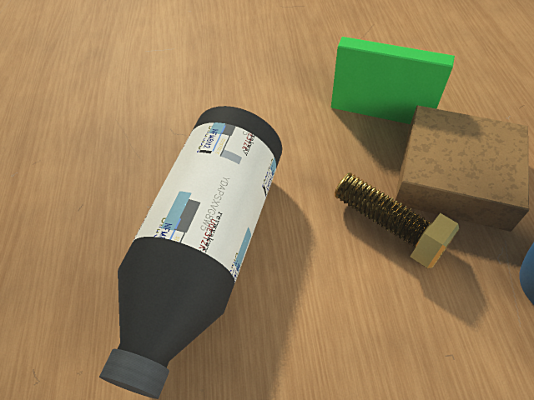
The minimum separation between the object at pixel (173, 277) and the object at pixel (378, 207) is 4 cm.
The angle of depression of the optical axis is 56°.
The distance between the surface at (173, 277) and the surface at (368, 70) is 20 cm.
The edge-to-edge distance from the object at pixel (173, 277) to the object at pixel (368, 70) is 8 cm.
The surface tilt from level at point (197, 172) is 6°.
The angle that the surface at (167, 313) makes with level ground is 39°.
